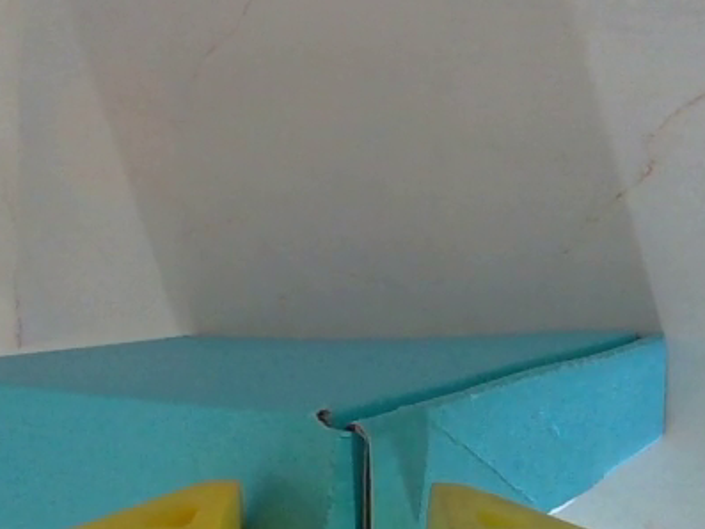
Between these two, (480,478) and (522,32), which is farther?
(522,32)

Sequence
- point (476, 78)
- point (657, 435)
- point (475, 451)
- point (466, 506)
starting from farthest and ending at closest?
point (476, 78) > point (657, 435) > point (475, 451) > point (466, 506)

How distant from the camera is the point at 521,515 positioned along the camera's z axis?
0.267 ft

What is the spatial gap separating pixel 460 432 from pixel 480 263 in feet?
0.36

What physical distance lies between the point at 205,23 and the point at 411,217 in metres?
0.13

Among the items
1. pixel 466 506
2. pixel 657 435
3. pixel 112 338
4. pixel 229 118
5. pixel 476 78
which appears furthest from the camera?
pixel 112 338

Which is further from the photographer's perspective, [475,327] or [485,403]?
[475,327]

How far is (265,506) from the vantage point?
0.312 feet

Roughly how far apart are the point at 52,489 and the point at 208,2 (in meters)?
0.22

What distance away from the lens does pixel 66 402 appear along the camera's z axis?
0.426ft

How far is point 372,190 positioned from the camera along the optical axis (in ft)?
0.80

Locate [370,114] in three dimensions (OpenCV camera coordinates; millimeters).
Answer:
(6, -51, 239)

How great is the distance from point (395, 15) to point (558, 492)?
0.517 feet

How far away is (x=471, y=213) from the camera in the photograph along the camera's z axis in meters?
0.22

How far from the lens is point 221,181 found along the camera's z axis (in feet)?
0.96

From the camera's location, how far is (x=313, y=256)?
262mm

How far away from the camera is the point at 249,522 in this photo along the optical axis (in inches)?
3.77

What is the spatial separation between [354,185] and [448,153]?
4.0 centimetres

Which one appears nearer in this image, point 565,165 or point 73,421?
point 73,421

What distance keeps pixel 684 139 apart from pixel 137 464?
0.491ft

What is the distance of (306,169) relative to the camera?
0.26 metres

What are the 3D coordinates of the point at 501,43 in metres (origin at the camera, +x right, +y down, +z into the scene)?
(0.044, -0.065, 0.206)

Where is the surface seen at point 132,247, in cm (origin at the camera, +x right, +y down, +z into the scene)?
(-10.8, -0.8, 33.9)
